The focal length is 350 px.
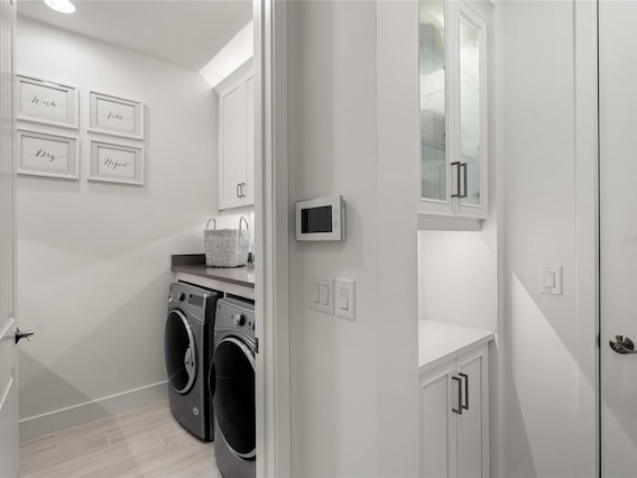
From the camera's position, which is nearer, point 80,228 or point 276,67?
point 276,67

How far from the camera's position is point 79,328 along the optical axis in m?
2.26

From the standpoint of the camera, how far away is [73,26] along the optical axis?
2.19 meters

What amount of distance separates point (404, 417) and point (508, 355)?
93 cm

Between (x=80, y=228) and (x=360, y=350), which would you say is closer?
(x=360, y=350)

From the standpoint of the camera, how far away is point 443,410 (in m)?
1.27

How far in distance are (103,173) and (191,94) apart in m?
0.94

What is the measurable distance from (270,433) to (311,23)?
1.32 meters

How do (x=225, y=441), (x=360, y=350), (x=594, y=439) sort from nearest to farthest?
(x=360, y=350) < (x=594, y=439) < (x=225, y=441)

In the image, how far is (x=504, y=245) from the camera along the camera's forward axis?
1.67 meters

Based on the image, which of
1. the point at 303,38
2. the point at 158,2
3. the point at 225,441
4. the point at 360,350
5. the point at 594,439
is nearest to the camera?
the point at 360,350

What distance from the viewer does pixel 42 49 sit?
214 cm

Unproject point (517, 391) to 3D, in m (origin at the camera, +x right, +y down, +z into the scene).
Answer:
(0.90, 0.69, 1.63)

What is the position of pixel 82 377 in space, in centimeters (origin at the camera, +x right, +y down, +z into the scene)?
(-157, 92, 226)

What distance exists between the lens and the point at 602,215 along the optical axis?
1.40 m

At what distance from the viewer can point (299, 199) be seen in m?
1.17

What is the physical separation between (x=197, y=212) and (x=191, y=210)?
0.19 ft

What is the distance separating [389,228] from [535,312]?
1.06 meters

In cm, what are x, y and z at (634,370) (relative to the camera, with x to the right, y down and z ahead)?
(117, 49, 134)

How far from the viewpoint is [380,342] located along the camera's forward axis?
923 millimetres

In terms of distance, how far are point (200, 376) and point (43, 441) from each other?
107cm

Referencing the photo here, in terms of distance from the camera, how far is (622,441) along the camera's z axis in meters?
1.36

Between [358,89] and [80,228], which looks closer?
[358,89]
